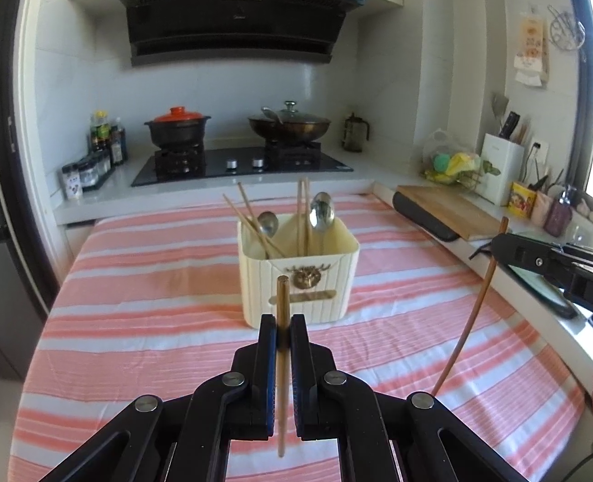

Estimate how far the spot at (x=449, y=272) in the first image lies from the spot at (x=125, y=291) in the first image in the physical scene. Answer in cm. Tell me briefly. Approximately 65.6 cm.
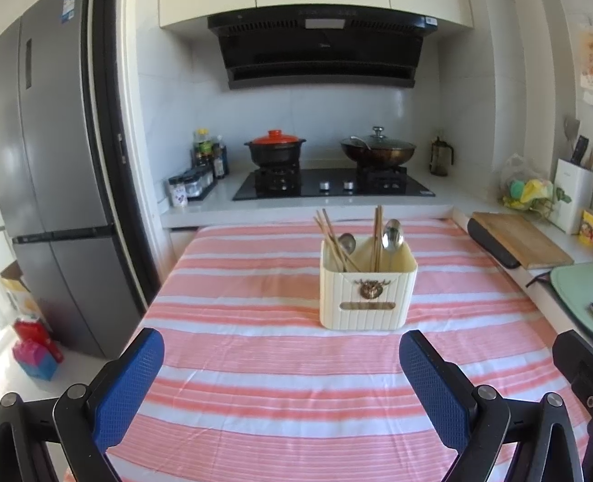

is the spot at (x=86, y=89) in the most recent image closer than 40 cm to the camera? No
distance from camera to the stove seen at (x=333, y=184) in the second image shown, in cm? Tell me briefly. 109.8 cm.
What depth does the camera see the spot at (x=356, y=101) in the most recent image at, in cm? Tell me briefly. It's roughly 125.1 cm from the lens.
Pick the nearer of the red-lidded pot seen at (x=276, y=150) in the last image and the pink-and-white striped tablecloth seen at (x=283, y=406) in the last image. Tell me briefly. The pink-and-white striped tablecloth.
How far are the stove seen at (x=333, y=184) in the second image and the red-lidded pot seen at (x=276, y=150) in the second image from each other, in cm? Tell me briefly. approx 26.0 cm
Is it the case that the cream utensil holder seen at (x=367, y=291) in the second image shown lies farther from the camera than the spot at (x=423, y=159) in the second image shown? No
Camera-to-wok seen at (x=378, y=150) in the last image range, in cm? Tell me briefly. Maybe 97.3 cm.
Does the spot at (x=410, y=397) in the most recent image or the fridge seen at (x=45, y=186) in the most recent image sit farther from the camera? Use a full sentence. The fridge seen at (x=45, y=186) in the most recent image is farther.
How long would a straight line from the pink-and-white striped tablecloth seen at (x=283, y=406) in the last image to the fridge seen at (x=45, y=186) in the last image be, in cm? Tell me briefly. 115.6 cm or so.
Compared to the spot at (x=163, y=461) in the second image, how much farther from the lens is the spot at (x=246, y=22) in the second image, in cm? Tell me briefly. Just about 53.4 cm.
